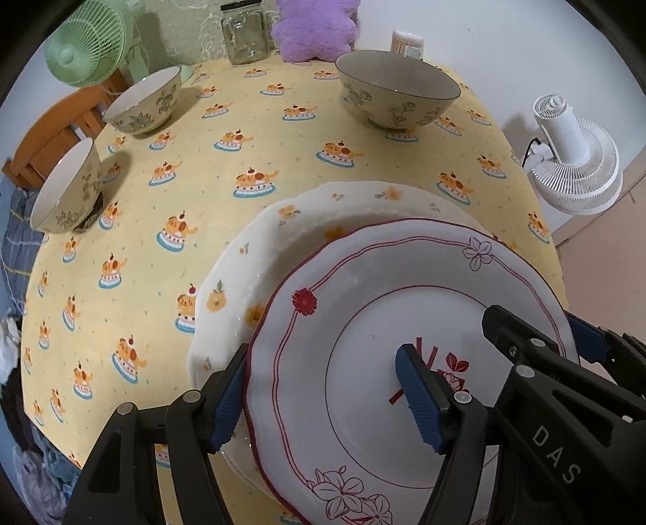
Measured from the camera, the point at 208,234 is 18.3 cm away.
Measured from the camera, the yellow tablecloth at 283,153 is 21.2 cm away.
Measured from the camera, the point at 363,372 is 11.9 cm away.
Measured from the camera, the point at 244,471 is 9.8 cm away.
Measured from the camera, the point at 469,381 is 11.7 cm away.
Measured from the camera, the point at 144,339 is 15.5 cm away.
